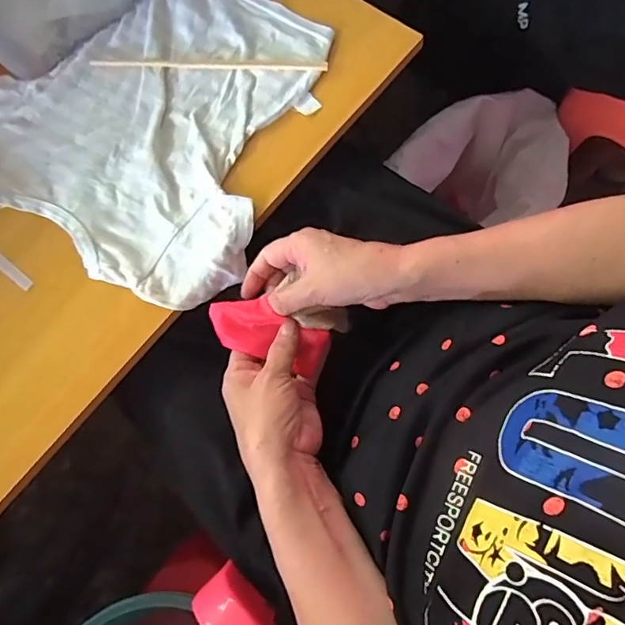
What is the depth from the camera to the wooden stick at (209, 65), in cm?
47.9
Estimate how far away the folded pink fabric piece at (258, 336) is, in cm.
40.8
